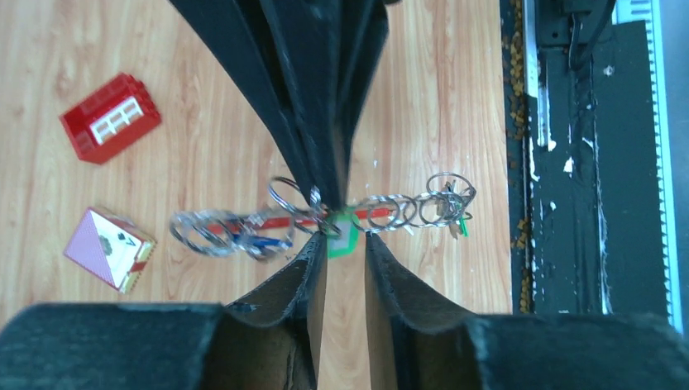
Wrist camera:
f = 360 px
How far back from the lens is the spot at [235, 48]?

Its depth is about 0.10 m.

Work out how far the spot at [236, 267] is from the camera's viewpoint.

That's 0.41 m.

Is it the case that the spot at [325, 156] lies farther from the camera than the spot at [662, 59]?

Nope.

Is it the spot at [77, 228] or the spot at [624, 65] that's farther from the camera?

My answer is the spot at [77, 228].

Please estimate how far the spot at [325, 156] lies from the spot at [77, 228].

Close to 0.44 m.

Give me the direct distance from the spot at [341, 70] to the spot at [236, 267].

approx 0.33 m

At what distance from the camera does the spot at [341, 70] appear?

The camera is 0.12 m from the spot at [341, 70].

